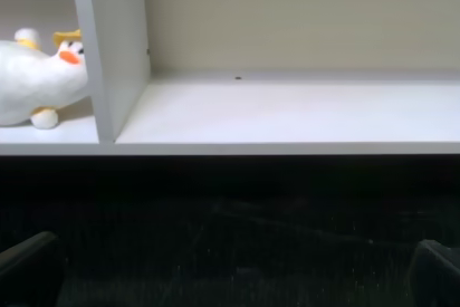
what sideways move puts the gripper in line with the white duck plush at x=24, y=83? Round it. Left by 19 cm
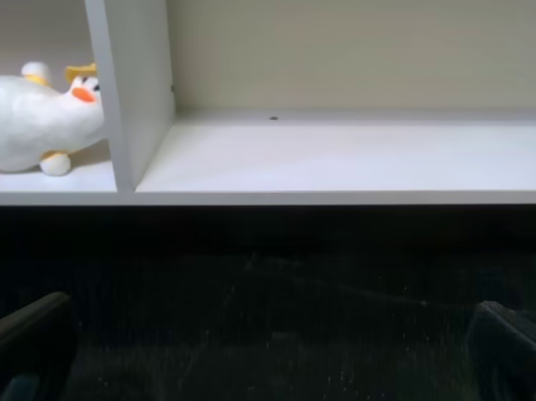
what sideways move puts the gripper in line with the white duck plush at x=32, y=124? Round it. Left by 19 cm
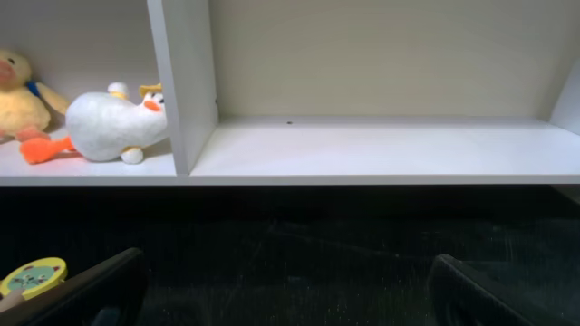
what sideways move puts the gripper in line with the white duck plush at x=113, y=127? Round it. Left by 19 cm
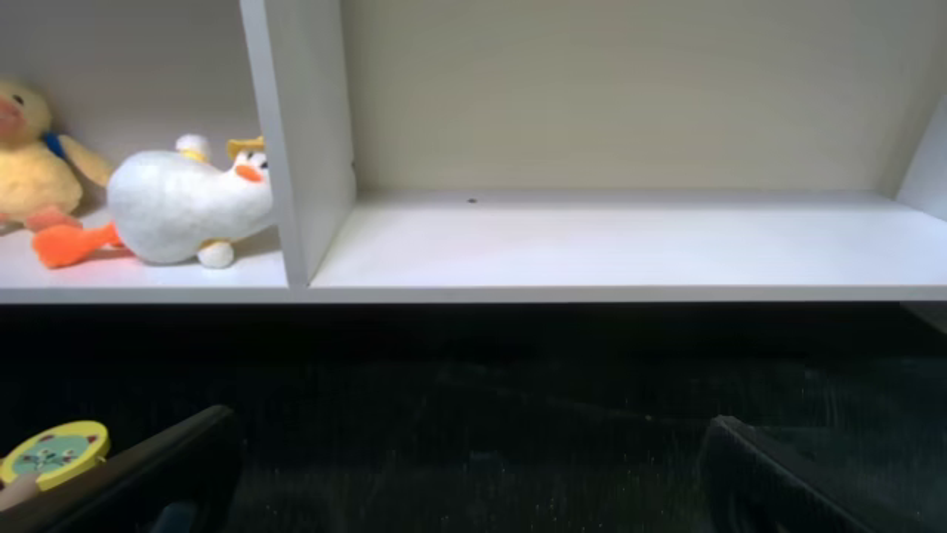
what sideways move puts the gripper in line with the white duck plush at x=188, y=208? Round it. Left by 19 cm
